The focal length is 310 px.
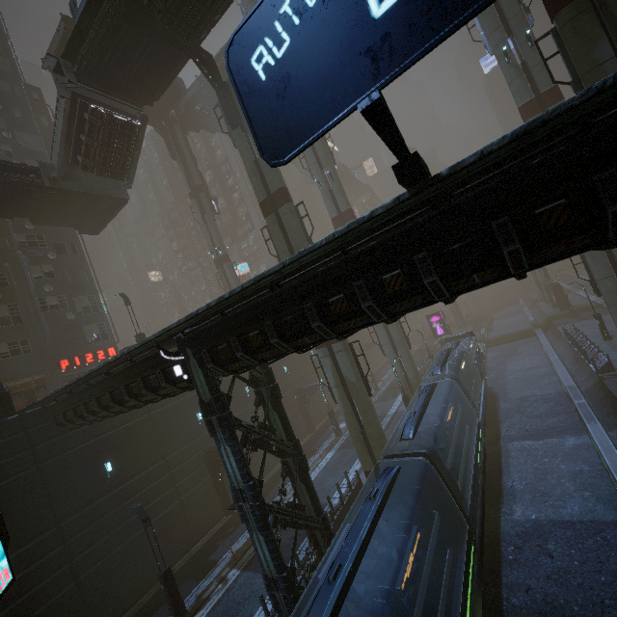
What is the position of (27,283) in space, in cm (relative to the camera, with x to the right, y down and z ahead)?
(-2378, -208, 2611)

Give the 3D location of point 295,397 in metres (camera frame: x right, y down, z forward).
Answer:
(-1.39, 9.50, 32.88)

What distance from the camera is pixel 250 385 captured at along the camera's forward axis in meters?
12.4

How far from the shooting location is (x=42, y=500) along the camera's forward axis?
15578 mm

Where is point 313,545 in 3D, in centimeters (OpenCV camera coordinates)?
(21, 929, 1211)

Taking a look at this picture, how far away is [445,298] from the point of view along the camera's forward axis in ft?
20.0

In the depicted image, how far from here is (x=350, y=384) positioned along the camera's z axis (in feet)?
60.7

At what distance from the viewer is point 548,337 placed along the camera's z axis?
3662 centimetres

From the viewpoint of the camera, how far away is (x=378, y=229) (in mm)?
6805

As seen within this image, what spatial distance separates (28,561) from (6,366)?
16465 mm

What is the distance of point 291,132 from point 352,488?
64.2ft

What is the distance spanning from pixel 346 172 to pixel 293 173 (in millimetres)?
15863

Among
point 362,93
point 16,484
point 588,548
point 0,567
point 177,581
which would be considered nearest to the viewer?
point 362,93

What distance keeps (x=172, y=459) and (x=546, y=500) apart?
70.6ft

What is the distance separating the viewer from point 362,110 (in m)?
3.63

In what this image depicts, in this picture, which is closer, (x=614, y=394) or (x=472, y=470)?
(x=472, y=470)

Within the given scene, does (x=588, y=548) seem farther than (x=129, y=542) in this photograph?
No

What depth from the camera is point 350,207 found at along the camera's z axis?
2788cm

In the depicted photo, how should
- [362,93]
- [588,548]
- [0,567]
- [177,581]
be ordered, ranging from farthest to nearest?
1. [177,581]
2. [588,548]
3. [0,567]
4. [362,93]

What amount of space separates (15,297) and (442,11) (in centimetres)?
3524

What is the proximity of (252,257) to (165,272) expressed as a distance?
87.1 feet

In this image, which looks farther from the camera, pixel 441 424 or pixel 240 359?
pixel 441 424

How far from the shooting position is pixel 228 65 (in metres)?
4.51
